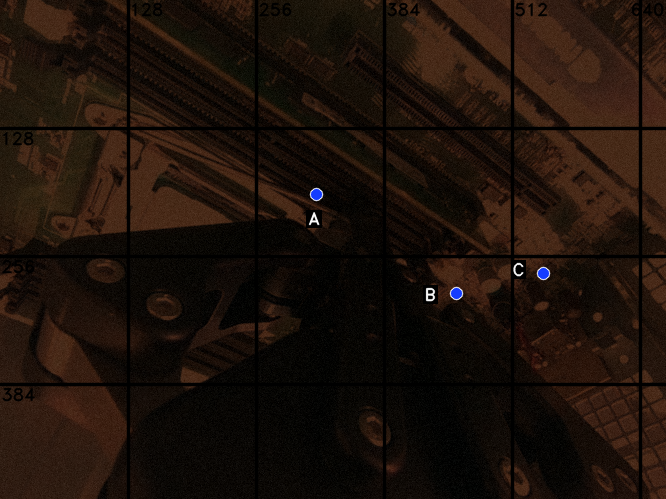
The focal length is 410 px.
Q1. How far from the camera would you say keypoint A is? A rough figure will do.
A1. 16cm

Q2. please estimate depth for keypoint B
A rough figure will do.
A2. 19cm

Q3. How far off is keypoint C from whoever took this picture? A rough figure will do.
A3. 18cm

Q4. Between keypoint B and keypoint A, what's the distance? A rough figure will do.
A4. 8cm

